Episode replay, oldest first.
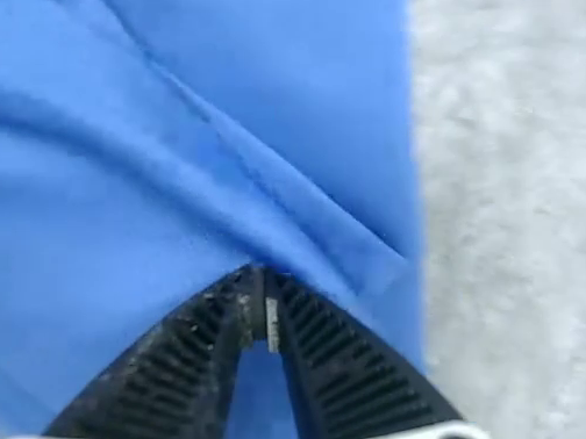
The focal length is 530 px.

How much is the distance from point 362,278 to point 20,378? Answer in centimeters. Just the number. 8.8
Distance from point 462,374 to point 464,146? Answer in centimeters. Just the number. 7.8
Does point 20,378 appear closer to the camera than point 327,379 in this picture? No.
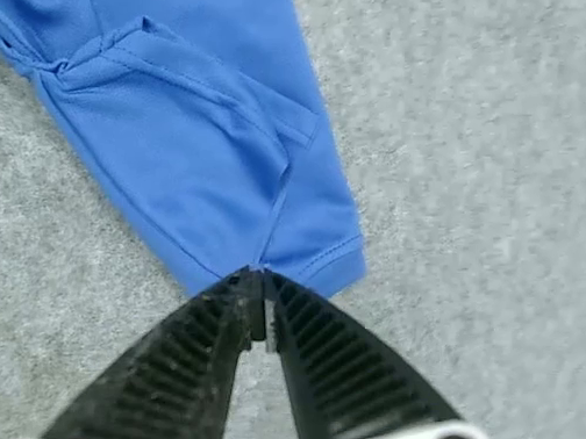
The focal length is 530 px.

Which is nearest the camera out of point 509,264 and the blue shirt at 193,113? blue shirt at 193,113
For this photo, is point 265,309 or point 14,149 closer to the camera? point 265,309
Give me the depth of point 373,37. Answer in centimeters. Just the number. 30.8
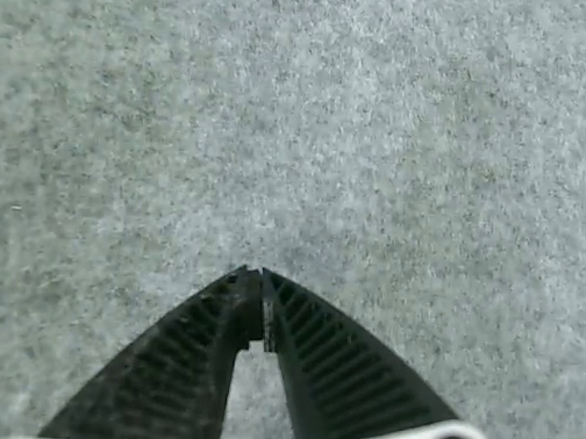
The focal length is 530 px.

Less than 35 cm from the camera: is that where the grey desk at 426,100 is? Yes.
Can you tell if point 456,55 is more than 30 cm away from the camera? No.
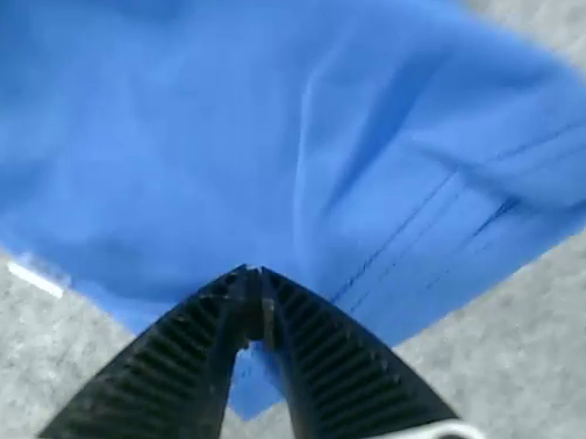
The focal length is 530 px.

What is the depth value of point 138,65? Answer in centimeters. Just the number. 15.2
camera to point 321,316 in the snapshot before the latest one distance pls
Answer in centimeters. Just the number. 11.3
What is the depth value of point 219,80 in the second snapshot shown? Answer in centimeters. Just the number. 26.6
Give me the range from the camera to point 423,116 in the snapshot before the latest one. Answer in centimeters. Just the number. 19.4
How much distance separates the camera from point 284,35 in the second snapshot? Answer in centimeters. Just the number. 27.6
